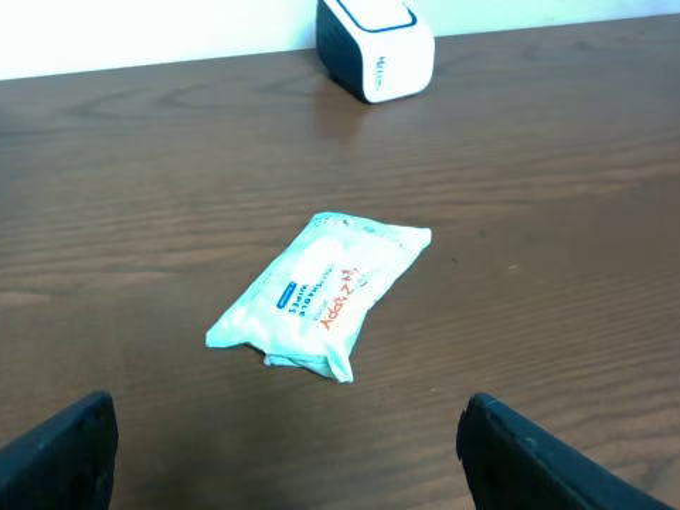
How far in front of the end effector tip, along its axis, is the wipes pack?
~13.4 cm.
How far left or right of the fingertips is the wipes pack?
Right 0.7 cm.
